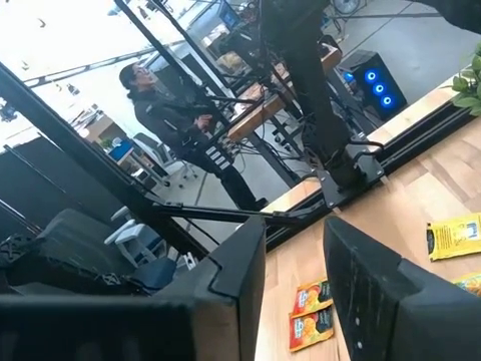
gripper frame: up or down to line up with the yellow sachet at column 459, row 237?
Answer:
Move down.
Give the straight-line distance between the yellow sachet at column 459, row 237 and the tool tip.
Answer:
Close to 394 millimetres.
